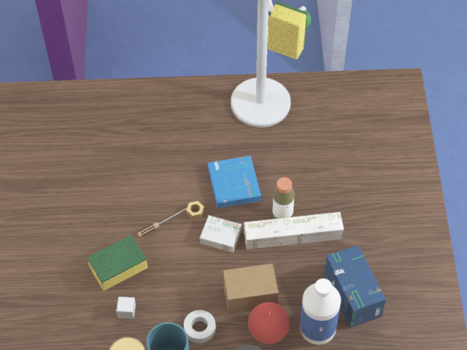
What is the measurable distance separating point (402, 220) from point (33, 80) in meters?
1.719

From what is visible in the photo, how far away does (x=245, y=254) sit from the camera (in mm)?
2180

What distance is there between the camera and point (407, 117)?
93.24 inches

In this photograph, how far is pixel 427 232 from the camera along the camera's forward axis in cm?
220.5

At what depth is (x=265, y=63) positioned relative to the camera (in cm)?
226.2

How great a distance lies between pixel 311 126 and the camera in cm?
235.5

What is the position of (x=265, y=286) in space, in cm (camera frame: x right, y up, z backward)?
(6.1, -21.5, -206.9)

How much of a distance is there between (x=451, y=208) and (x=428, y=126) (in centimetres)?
97.3

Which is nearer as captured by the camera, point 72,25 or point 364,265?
point 364,265

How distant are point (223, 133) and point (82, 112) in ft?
1.037

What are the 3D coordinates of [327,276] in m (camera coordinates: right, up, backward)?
(0.186, -0.201, -2.128)

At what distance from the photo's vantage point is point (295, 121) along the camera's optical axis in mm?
2363

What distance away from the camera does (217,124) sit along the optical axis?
92.92 inches

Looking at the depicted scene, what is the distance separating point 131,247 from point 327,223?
1.296ft

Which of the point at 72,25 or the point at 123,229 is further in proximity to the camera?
the point at 72,25

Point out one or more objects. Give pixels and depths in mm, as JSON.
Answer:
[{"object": "bottle", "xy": [283, 199], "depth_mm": 2148}]

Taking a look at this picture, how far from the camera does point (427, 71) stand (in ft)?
11.703
